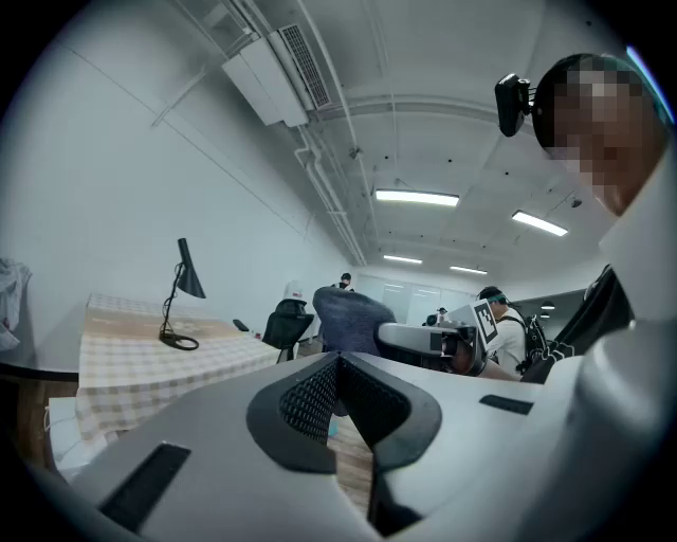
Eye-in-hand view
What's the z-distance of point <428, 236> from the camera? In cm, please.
It's 456.5 centimetres away.
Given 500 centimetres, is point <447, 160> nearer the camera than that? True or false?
True.
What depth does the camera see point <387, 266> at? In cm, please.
Looks like 561.6 centimetres.
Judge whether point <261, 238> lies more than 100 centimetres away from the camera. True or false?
True.
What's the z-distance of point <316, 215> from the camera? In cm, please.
320.1 centimetres from the camera.
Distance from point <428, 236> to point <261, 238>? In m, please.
It comes to 4.680 metres.
